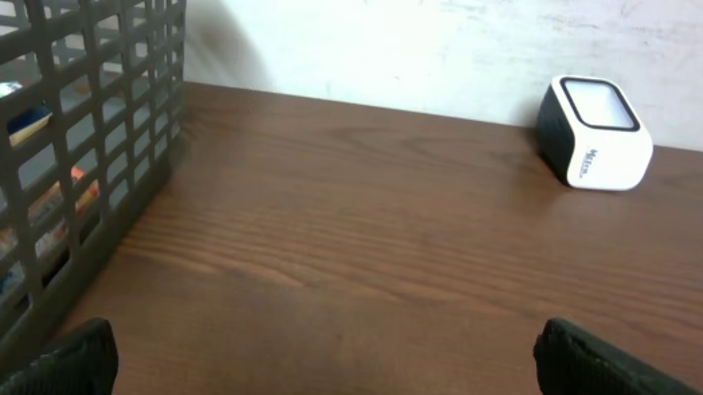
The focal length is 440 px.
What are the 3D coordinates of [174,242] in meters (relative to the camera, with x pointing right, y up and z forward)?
(-0.140, -0.035, 0.335)

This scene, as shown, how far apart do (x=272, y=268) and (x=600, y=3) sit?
0.497 metres

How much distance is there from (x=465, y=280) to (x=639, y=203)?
0.263m

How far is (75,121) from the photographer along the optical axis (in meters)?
0.223

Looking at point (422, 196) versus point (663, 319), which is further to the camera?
point (422, 196)

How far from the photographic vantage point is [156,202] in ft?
1.223

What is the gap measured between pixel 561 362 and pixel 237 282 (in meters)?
0.257

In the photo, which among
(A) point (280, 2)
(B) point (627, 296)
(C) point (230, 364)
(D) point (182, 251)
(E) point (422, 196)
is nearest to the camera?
(C) point (230, 364)

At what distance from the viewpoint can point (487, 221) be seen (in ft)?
1.373

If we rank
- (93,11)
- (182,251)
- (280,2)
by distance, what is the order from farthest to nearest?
(280,2) → (182,251) → (93,11)

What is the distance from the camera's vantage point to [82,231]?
0.275m

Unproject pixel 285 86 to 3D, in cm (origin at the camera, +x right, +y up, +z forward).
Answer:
(-9.3, 15.5, 60.4)

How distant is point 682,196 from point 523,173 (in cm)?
17.8

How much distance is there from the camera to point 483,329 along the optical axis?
310mm

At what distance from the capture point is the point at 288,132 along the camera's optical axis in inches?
20.15

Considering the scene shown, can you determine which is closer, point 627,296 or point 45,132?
point 45,132

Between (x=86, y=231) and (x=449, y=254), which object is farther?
(x=449, y=254)

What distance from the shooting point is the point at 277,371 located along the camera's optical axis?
260 millimetres

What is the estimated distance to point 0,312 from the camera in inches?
7.37

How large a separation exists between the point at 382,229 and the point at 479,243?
8.5cm

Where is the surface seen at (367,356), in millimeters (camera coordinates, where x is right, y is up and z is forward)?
(10, -101, 278)

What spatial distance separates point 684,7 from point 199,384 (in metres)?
0.645

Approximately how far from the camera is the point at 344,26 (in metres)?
0.556
